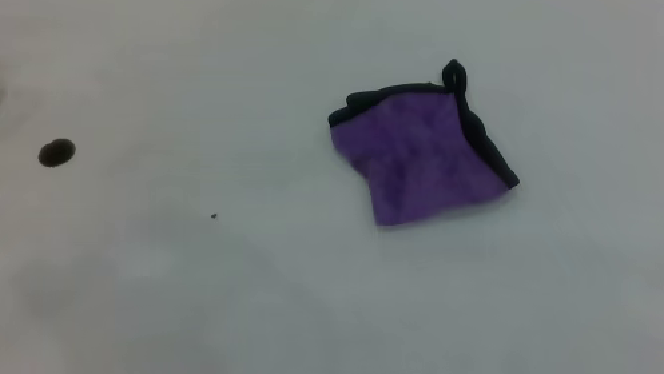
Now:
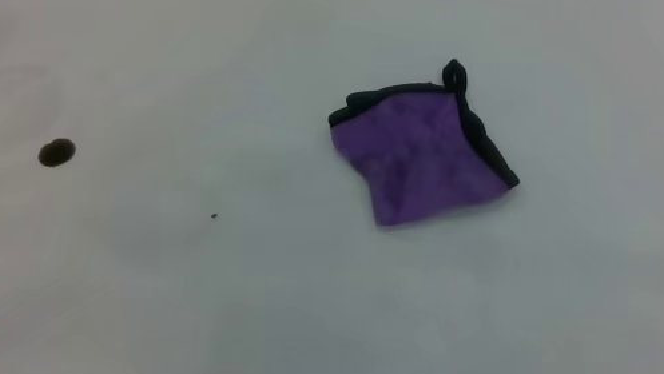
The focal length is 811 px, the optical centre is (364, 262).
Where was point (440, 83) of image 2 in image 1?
[440, 83]
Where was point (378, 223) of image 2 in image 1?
[378, 224]
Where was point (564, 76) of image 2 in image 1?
[563, 76]
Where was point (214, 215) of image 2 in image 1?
[214, 215]
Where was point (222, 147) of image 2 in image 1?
[222, 147]
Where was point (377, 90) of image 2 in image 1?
[377, 90]
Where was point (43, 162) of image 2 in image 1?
[43, 162]
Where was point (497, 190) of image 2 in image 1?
[497, 190]
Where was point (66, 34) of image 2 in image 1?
[65, 33]
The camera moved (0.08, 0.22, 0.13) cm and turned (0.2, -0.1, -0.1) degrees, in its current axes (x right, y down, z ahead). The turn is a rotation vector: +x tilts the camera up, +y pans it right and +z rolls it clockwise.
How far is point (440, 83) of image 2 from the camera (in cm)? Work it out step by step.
Same point in image 1: (440, 83)
Lens distortion: small
With the camera's turn undone = (440, 83) rotated by (-0.2, 0.1, 0.1) degrees = (442, 86)
Parallax in y = 86 − 83 = 3 px, too small to triangulate
Estimated depth ≈ 64.4 cm
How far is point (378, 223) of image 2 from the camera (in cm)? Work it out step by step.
Same point in image 1: (378, 224)
Lens distortion: small
With the camera's turn undone = (378, 224) rotated by (-0.2, 0.1, 0.1) degrees = (379, 227)
Parallax in y = 227 − 223 = 4 px, too small to triangulate
Estimated depth ≈ 57.3 cm
